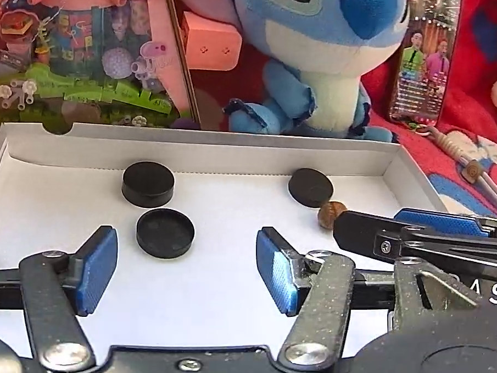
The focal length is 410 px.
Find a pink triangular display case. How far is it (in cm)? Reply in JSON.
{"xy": [77, 9], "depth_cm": 24.1}
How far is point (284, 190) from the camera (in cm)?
28.5
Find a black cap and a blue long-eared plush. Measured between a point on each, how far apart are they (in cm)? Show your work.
Black cap: pixel (166, 233), depth ≈ 23.1 cm
Blue long-eared plush: pixel (318, 9), depth ≈ 24.5 cm
Difference in the image plane ≈ 16.7 cm
Depth difference = 24.5 - 23.1 = 1.4 cm
Distance = sqrt(difference in the image plane^2 + depth difference^2) = sqrt(16.7^2 + 1.4^2) = 16.8 cm
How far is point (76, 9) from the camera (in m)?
0.241
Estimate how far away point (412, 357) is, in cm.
5.3
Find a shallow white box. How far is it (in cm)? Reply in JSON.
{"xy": [192, 141], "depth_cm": 27.3}
